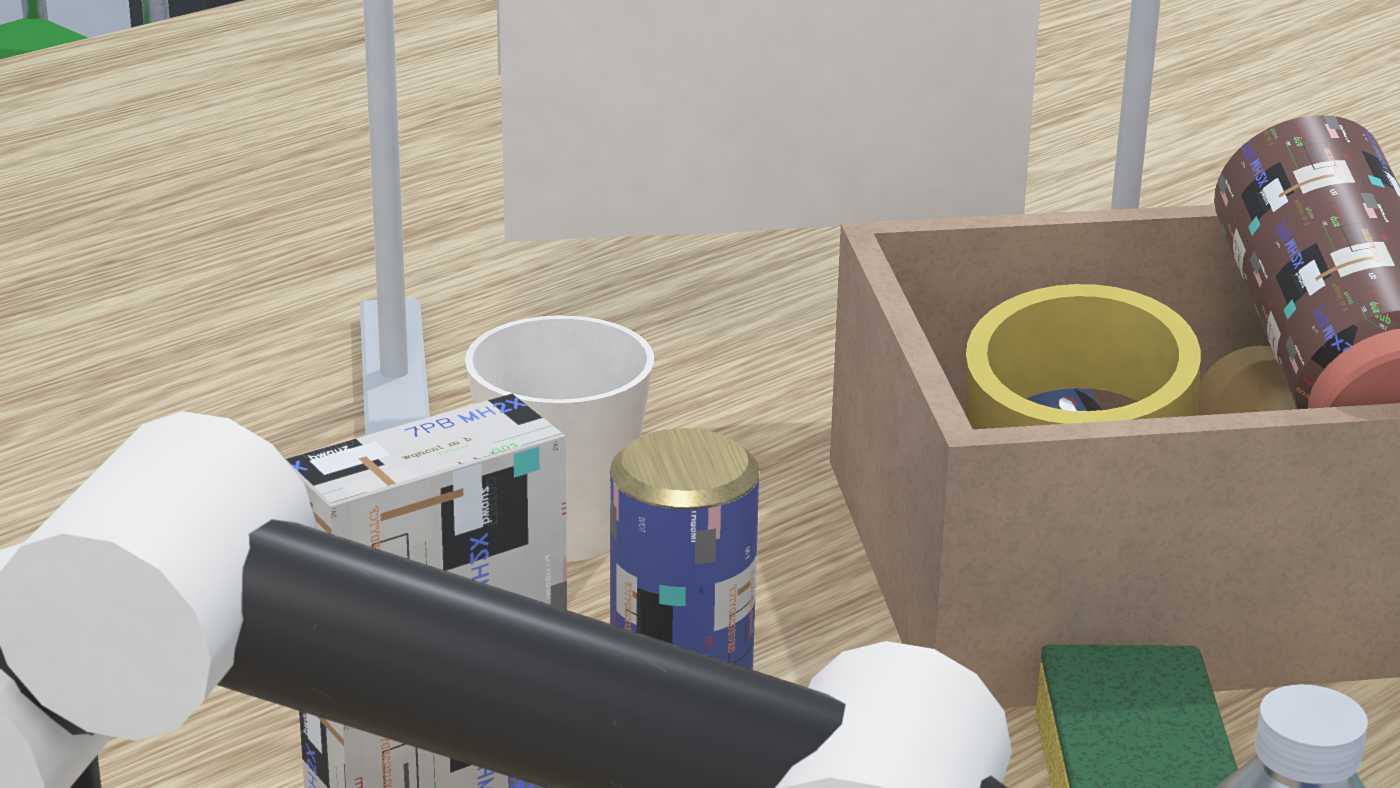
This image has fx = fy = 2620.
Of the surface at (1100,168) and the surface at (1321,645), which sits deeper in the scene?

The farther one is the surface at (1100,168).

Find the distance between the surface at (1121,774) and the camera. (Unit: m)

0.94 m from the camera.

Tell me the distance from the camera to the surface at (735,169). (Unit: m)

1.20 m or so.

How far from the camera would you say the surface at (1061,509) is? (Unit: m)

0.99 m.

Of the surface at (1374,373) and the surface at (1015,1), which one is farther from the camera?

The surface at (1015,1) is farther.

